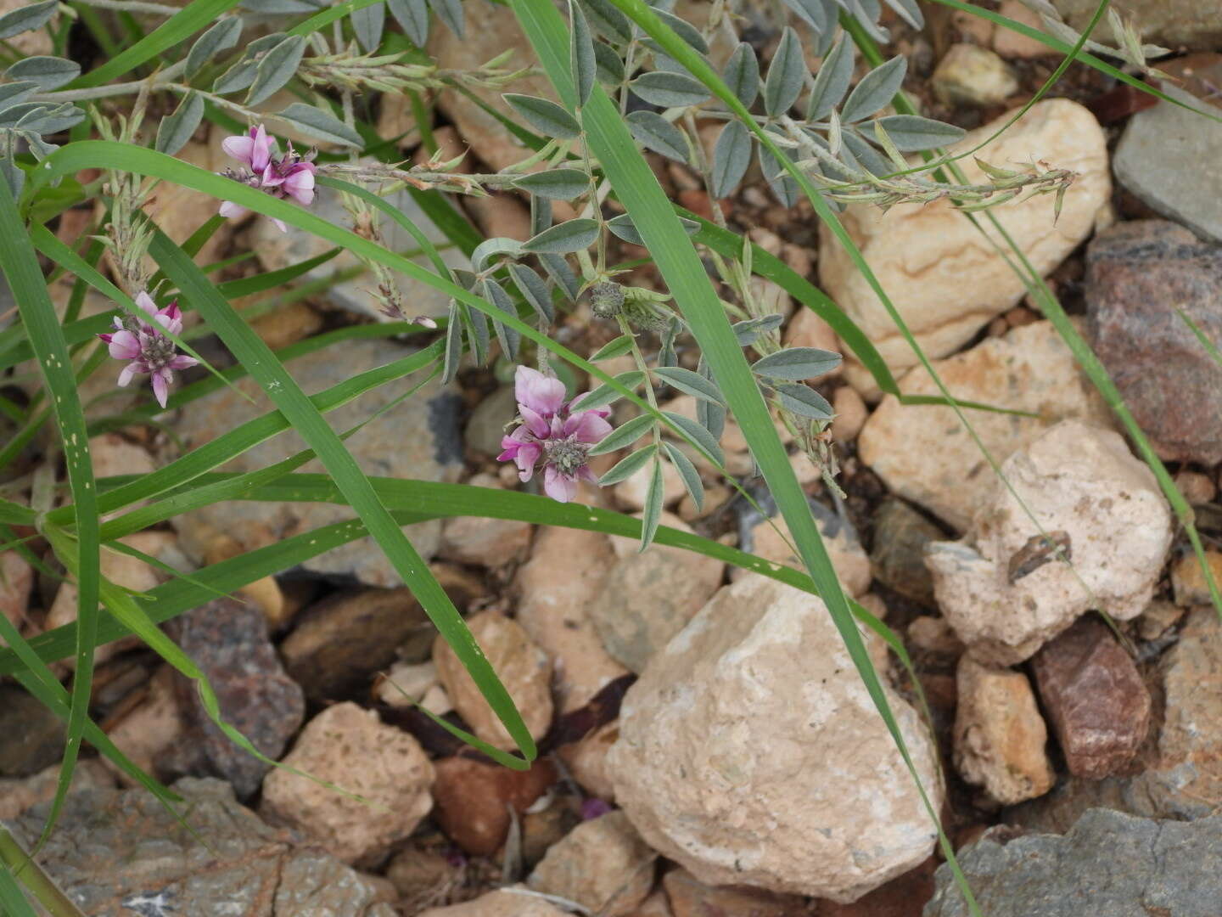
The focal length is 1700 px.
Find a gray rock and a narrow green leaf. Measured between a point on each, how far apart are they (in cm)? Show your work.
Gray rock: pixel (372, 450), depth ≈ 31.3 cm
Narrow green leaf: pixel (652, 506), depth ≈ 22.6 cm
Gap in the image plane ≈ 5.0 cm
Depth gap = 31.3 - 22.6 = 8.7 cm
Total distance = √(gap in the image plane² + depth gap²) = √(5.0² + 8.7²) = 10.0 cm
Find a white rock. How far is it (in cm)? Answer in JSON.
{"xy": [770, 755], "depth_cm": 26.3}
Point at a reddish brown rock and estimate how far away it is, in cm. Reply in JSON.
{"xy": [1093, 698], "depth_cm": 26.6}
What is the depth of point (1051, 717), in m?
0.273
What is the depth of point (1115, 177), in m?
0.294
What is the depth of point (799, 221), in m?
0.316
